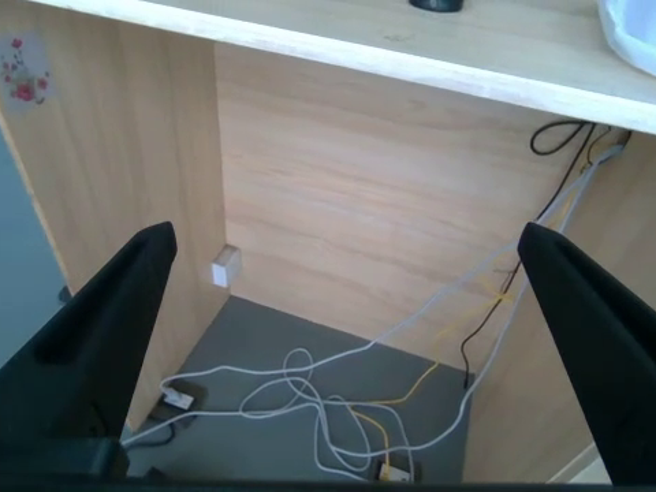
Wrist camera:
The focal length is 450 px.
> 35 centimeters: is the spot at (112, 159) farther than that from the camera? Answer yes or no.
yes
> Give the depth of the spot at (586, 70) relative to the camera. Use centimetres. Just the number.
31.8
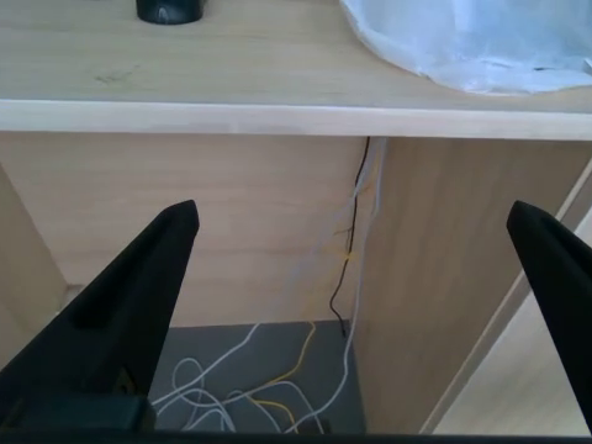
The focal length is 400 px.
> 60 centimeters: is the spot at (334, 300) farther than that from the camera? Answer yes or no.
yes
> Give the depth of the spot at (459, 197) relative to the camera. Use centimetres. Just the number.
48.6
